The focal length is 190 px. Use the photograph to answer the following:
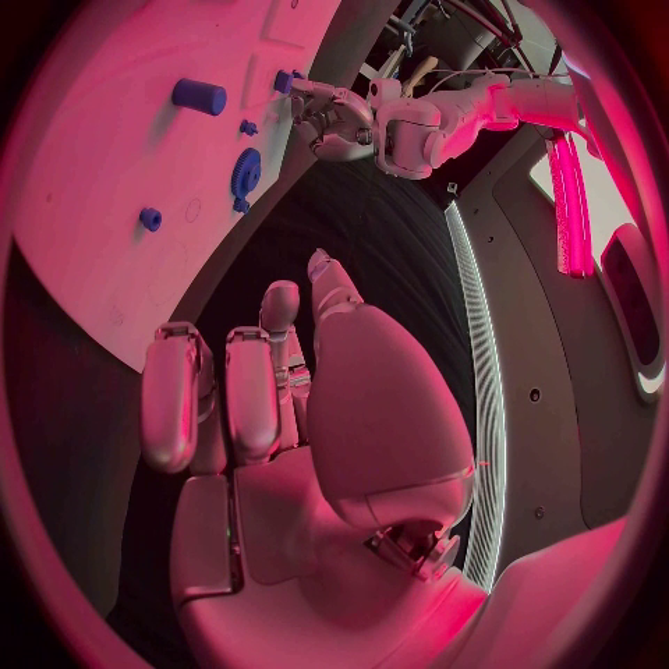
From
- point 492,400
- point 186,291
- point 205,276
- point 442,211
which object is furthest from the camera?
point 442,211

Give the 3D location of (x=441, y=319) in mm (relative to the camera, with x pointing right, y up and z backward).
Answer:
(785, 81, -1176)

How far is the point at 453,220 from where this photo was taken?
2.25 m

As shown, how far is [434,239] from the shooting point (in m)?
1.69

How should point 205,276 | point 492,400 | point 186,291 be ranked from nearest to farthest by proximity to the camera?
1. point 186,291
2. point 205,276
3. point 492,400

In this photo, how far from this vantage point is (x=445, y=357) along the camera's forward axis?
3.497ft

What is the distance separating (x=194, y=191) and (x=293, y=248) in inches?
25.17

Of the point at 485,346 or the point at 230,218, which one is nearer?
the point at 230,218

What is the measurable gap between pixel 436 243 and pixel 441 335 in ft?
3.37

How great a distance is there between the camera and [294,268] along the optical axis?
72.5 cm

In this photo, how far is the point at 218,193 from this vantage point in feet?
0.59

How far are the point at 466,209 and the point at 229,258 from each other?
3109mm

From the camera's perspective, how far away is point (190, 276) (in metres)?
0.20

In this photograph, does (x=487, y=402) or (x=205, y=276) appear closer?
(x=205, y=276)

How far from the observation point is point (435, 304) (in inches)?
47.26

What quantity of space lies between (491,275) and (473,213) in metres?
1.08

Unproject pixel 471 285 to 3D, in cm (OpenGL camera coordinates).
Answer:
(145.6, 40.3, -156.2)

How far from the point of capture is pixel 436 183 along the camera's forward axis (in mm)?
2420

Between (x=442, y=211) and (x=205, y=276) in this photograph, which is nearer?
(x=205, y=276)

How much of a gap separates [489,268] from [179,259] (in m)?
2.23

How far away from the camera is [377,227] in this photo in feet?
3.76

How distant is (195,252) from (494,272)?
84.96 inches

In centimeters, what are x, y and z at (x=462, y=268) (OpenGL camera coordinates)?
(150.9, 60.1, -176.5)
